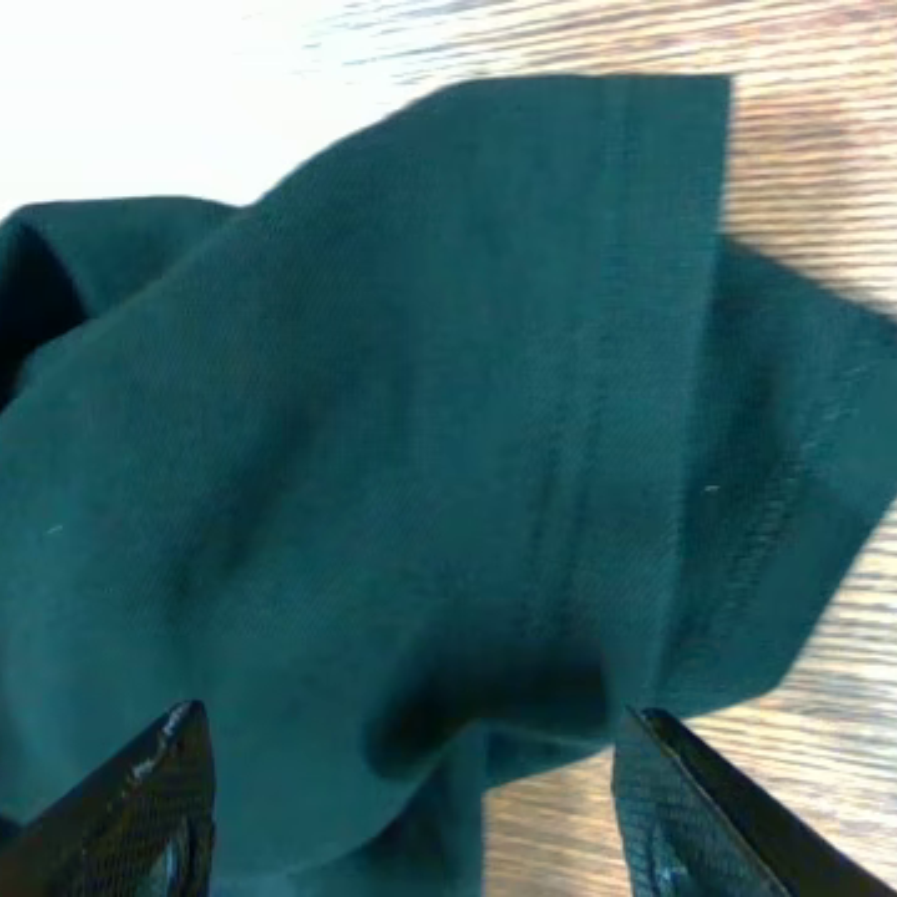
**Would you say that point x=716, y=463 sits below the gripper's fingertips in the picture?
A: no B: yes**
A

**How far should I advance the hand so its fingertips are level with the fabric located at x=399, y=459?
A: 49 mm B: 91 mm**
A

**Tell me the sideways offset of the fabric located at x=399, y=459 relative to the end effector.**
Left by 6 mm.

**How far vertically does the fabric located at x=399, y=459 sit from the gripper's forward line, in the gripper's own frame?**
Up by 13 mm.

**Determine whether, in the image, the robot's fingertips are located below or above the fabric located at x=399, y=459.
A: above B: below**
B

